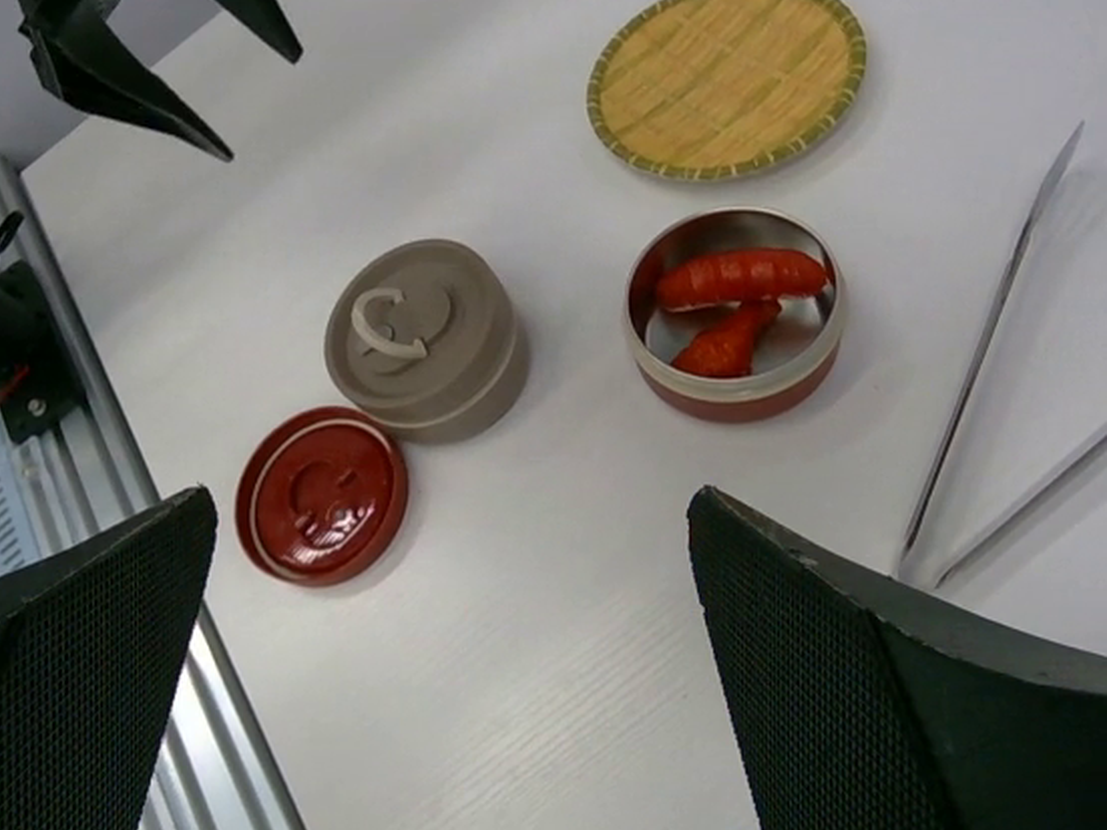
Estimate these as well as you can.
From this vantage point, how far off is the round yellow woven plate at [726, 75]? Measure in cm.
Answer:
53.6 centimeters
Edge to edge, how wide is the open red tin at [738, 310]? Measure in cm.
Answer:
11.3 centimeters
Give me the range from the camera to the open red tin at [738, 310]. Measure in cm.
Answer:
43.9 centimeters
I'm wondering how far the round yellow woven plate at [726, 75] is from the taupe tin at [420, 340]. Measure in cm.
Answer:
29.0 centimeters
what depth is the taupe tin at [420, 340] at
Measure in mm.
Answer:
456 millimeters
